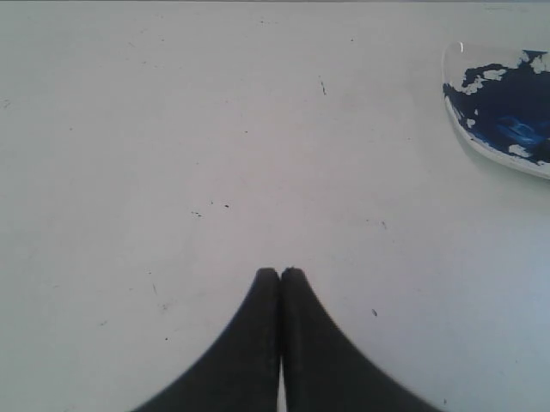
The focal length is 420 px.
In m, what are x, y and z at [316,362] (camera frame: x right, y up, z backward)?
(0.007, -0.030, -0.073)

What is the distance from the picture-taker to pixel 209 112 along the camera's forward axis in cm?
43.5

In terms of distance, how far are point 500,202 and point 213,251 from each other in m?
0.236

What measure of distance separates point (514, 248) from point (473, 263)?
3.8 centimetres

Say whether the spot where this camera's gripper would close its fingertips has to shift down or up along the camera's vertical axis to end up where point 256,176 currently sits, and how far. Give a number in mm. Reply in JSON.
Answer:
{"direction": "up", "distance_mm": 42}

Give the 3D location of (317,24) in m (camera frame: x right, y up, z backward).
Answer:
(0.063, 0.233, -0.608)

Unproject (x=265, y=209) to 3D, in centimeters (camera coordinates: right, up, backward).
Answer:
(-0.7, -1.7, -33.8)

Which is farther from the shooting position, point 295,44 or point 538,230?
point 295,44

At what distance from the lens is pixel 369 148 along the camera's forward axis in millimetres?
397

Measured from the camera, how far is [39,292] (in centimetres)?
28.0

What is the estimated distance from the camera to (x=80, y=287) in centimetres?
28.3

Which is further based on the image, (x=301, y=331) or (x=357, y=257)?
(x=357, y=257)

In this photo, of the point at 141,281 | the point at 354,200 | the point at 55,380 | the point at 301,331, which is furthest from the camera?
the point at 354,200

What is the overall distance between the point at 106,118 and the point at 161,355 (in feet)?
0.855

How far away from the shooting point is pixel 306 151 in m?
0.392

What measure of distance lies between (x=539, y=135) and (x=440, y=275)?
213 millimetres

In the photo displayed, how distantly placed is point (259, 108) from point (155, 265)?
21.2 centimetres

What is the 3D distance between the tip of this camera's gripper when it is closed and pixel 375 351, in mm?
161

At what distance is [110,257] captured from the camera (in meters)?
0.301

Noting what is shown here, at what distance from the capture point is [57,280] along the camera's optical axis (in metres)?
0.287

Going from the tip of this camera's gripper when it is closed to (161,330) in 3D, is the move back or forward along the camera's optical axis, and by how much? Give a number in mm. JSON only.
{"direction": "forward", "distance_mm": 143}

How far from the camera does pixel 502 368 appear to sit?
249 millimetres

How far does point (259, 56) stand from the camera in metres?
0.529

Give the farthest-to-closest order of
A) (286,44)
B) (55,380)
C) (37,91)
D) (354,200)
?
(286,44)
(37,91)
(354,200)
(55,380)

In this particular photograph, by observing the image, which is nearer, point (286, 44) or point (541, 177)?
point (541, 177)

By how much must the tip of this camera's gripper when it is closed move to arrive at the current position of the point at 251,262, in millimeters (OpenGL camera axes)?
(-17, -21, -180)

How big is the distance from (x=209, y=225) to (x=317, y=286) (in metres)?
0.095
